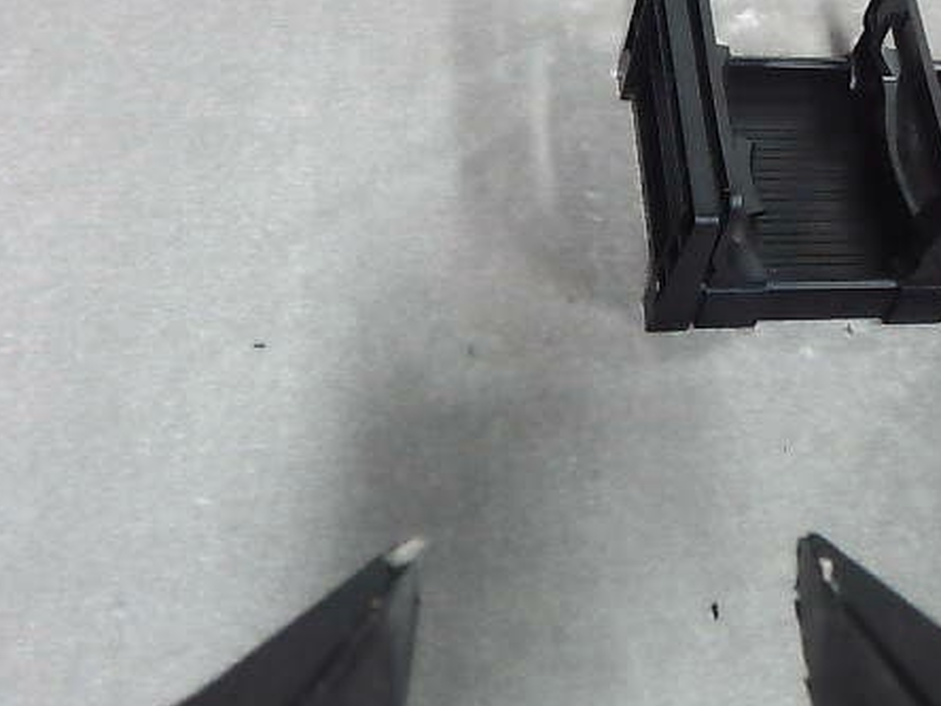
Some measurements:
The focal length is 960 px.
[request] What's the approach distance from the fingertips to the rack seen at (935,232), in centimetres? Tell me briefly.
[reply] 22.0cm along the approach axis.
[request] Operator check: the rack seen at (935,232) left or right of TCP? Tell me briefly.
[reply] It's right for the rack seen at (935,232).
